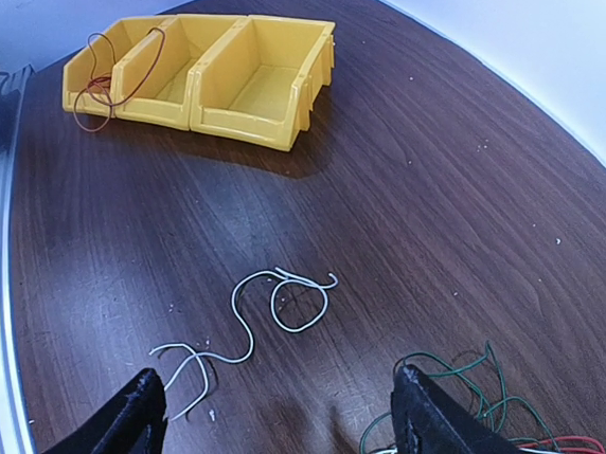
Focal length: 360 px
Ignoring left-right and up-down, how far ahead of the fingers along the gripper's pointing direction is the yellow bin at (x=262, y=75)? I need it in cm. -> Still 43.5 centimeters.
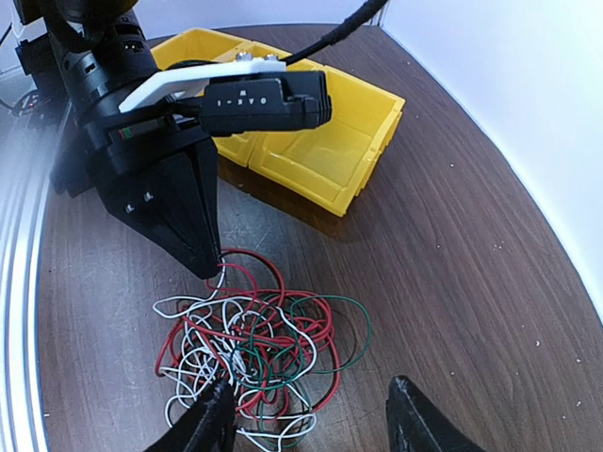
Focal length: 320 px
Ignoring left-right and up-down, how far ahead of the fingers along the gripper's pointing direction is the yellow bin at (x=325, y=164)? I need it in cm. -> Still 33.7 centimeters.
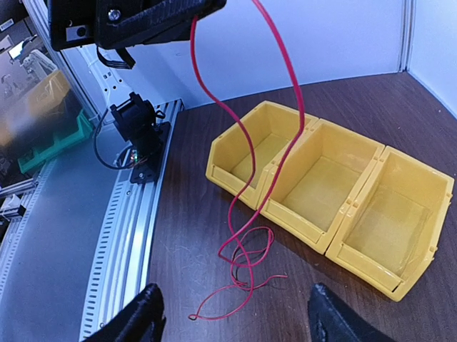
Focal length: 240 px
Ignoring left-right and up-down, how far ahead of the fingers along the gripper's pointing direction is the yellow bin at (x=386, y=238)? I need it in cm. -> Still 16.7 centimeters.
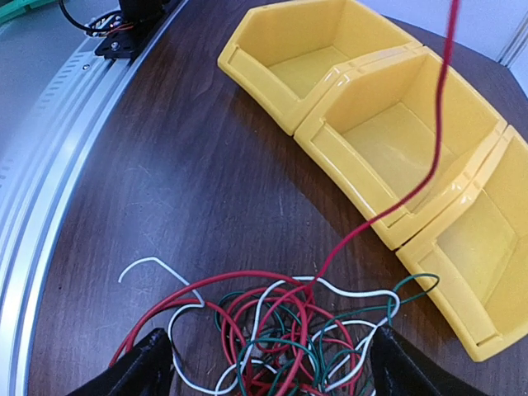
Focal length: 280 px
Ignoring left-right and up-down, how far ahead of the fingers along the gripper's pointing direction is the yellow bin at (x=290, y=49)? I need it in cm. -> Still 27.5 centimeters.
